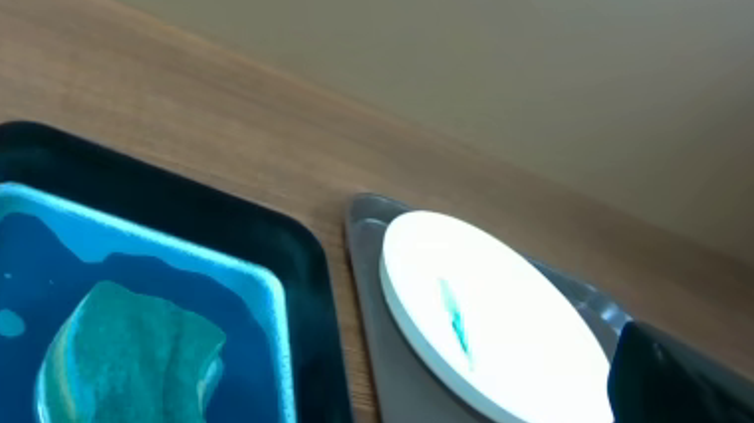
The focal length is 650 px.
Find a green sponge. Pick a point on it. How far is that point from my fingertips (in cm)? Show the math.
Where the fingertips would meet: pixel (284, 358), depth ≈ 9.5 cm
Green sponge: pixel (127, 374), depth ≈ 24.6 cm
Ahead = object depth − fingertip depth = 24.6 − 9.5 = 15.1 cm
Right of the fingertips ≈ -6.2 cm
Down from the fingertips ≈ 6.0 cm
Total distance = √(ahead² + right² + down²) = √(15.1² + (-6.2)² + 6.0²) = 17.4 cm
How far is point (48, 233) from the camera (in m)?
0.319
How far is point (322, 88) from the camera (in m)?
0.662
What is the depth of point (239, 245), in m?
0.365
